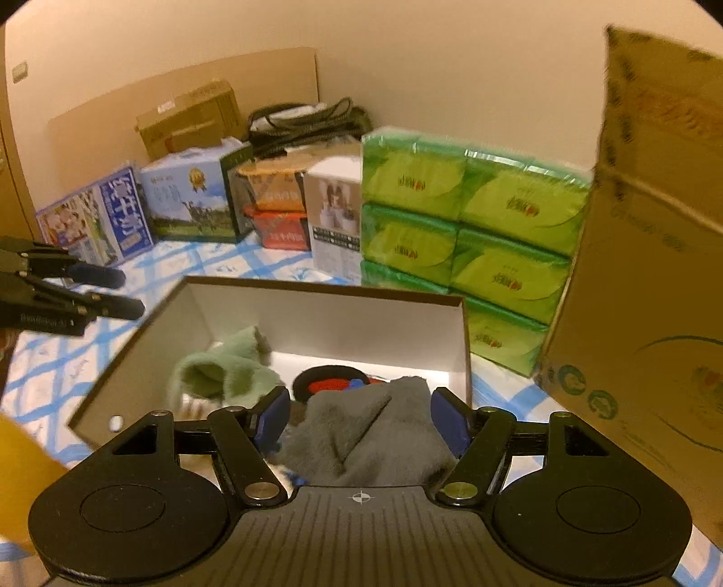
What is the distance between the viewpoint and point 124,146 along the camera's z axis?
1.065 m

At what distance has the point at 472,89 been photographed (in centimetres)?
80.3

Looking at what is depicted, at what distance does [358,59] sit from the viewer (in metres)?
1.122

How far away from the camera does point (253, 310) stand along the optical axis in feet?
1.310

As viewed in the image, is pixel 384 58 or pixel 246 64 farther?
pixel 246 64

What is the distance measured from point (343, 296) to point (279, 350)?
0.448ft

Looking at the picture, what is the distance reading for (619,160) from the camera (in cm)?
19.0

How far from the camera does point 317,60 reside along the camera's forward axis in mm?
1341

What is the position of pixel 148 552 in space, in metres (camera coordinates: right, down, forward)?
(-0.036, 0.041, 0.037)

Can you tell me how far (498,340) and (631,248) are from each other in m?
0.205

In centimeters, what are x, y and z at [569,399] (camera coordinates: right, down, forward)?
(24.4, 10.3, 33.3)

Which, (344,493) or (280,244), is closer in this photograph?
(344,493)

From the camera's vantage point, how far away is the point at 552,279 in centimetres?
31.2

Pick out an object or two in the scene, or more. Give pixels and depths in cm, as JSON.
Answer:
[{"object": "grey sock", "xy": [371, 445], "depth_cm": 27.4}, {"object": "white box", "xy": [326, 316], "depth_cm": 38.1}]

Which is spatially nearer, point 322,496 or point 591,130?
point 322,496

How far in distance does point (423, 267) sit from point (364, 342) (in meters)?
0.117

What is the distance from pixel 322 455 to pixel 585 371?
0.284m

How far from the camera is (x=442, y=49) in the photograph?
2.630 ft
